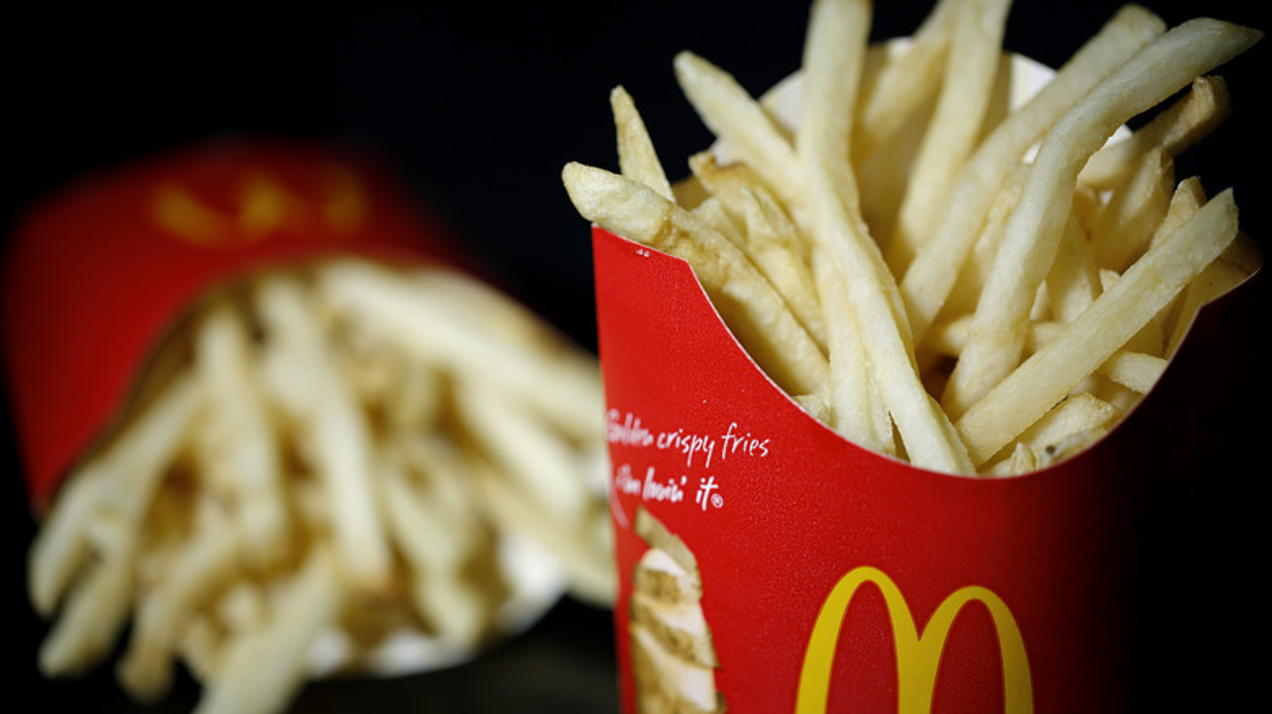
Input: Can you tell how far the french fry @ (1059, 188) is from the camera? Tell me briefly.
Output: Somewhere near 0.262 meters.
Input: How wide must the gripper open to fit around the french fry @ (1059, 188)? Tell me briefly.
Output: Somewhere near 0.007 meters.
